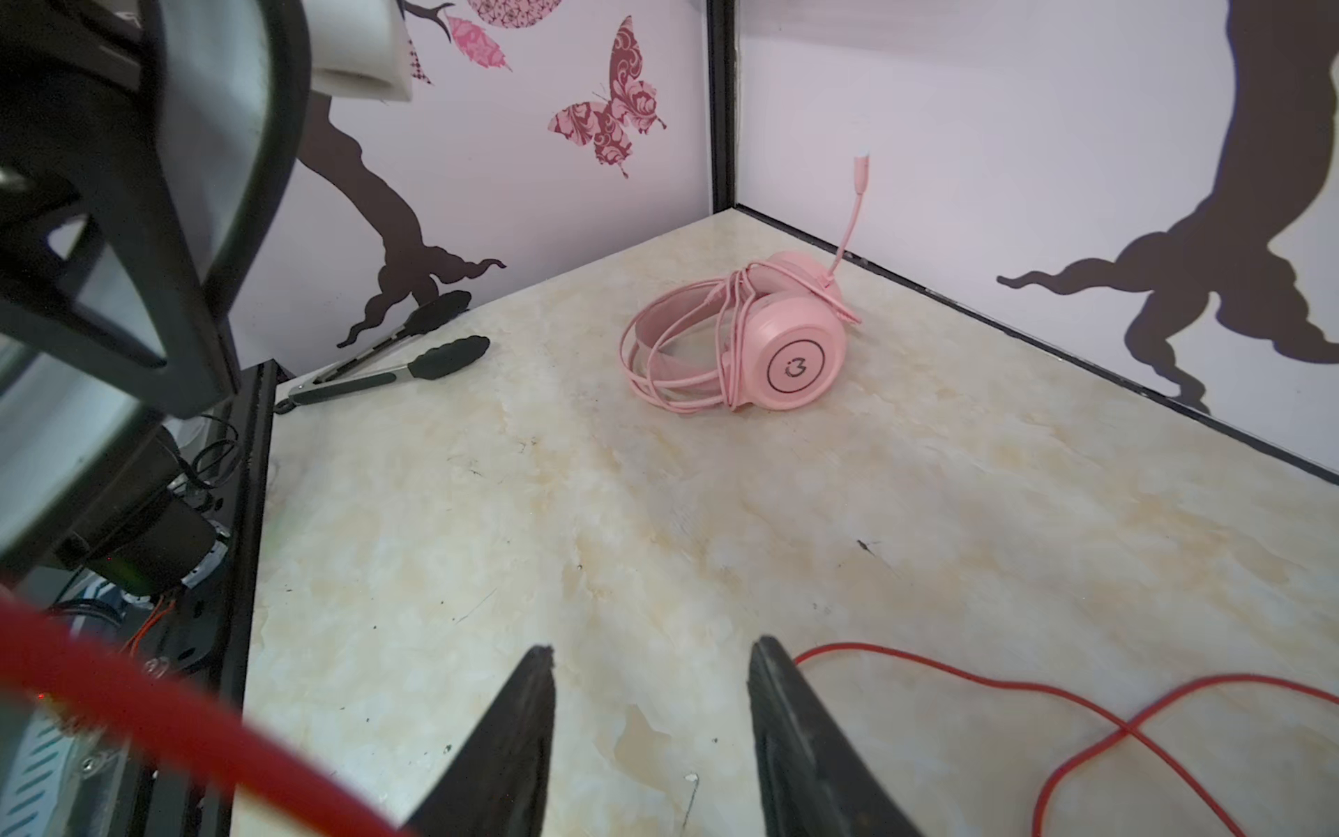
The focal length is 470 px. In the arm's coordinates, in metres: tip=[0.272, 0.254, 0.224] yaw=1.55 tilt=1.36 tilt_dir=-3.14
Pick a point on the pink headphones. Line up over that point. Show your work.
Pink headphones: at (783, 347)
Going straight down, the gripper lands: below the picture
Gap right in the picture: about 0.102 m
Gap up in the picture: about 0.285 m
Picture right, in the arm's axes = (cos(yaw), sin(yaw)) = (cos(1.55), sin(1.55)) = (0.021, 1.000)
Picture up, in the arm's axes = (-sin(yaw), cos(yaw)) = (-1.000, 0.021)
Move = gap right * picture right + gap up * picture up = 0.102 * (0.021, 1.000) + 0.285 * (-1.000, 0.021) = (-0.283, 0.108) m
Goal = tip + move = (0.272, 0.254) + (-0.283, 0.108) = (-0.011, 0.362) m
Length of the move = sqrt((-0.283)^2 + 0.108^2) = 0.303 m
Lined up before moving (within 0.02 m)? 0.303 >= 0.02, so no
